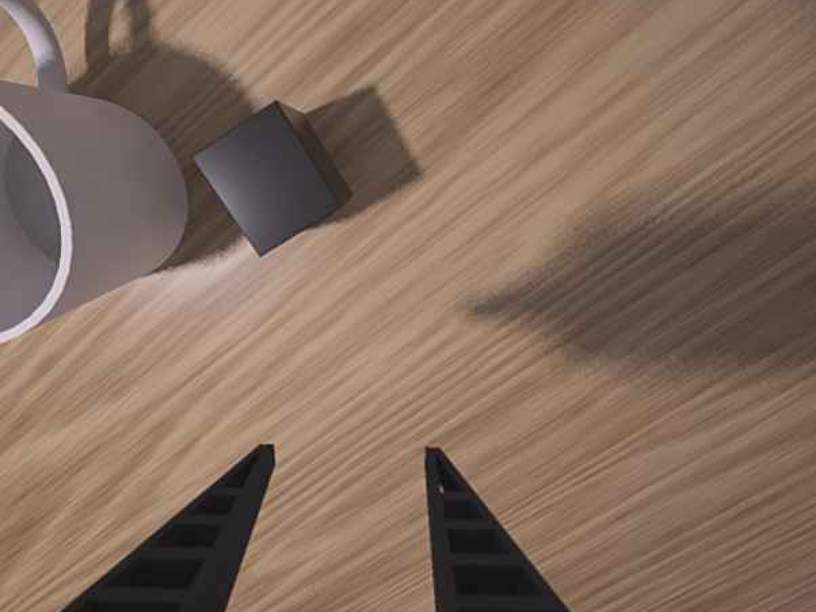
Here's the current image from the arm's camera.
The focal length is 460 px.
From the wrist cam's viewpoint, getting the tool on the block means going up.
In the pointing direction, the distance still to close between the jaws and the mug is 4.1 centimeters.
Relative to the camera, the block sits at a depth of 16.6 centimeters.
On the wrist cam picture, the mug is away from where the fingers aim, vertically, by 7.8 centimeters up.
